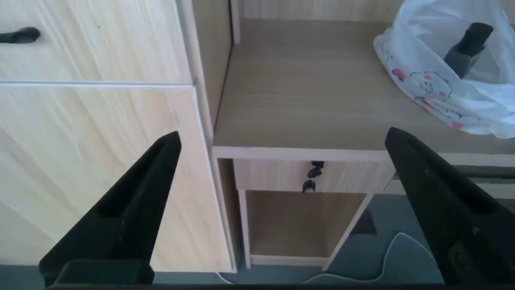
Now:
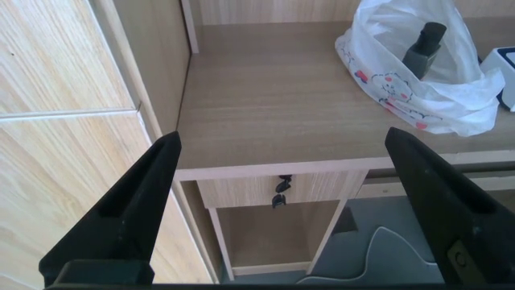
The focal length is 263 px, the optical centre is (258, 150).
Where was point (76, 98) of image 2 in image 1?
[142, 70]
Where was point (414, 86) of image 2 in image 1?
[453, 85]
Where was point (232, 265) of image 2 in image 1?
[251, 252]
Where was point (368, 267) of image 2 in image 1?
[385, 271]
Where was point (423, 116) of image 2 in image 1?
[460, 116]
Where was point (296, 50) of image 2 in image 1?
[334, 46]
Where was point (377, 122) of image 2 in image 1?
[412, 119]
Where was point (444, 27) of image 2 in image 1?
[491, 28]
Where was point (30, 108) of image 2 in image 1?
[103, 76]
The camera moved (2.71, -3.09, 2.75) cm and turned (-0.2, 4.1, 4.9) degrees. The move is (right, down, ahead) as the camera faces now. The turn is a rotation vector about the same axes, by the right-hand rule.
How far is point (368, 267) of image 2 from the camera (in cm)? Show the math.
Match in image 1: (385, 271)
Lens distortion: small
Corrected for the turn = (385, 271) rotated by (0.2, -4.1, -4.9) degrees = (372, 256)
Shift in y = 256 − 267 = -11 px
Pixels from centre = 256 − 150 = 106 px
Depth = (focal length × move down − pixels from centre × move ahead) ÷ shift = (263 × (-3.09) − 106 × 2.75) ÷ (-11) = (-812.67 − 291.5) ÷ (-11) = -1104.17 ÷ (-11) = 100.4 cm
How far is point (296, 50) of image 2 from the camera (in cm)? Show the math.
Match in image 1: (334, 46)
Lens distortion: small
Corrected for the turn = (334, 46) rotated by (0.2, -4.1, -4.9) degrees = (305, 41)
Shift in x = 305 − 296 = 9 px, too small to triangulate
Estimated depth ≈ 61.7 cm
